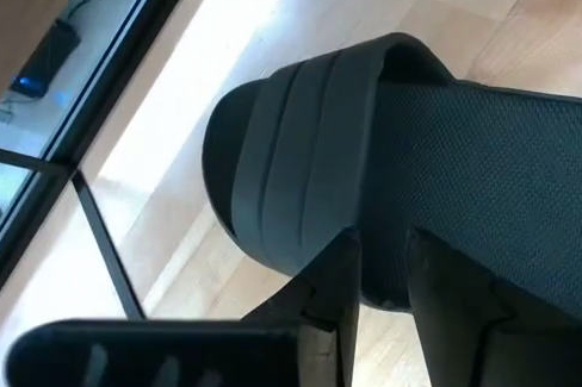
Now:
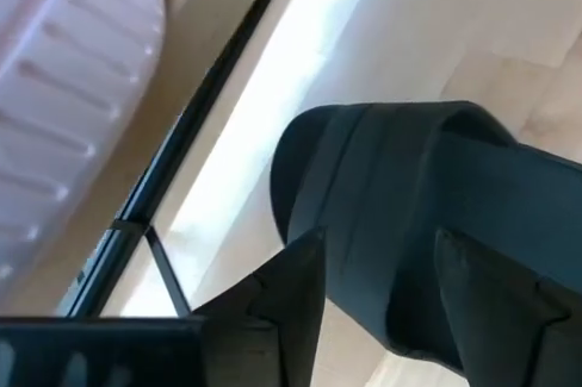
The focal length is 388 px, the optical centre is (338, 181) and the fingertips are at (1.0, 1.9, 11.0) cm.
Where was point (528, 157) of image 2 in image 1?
[469, 92]
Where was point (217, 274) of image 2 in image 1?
[148, 221]
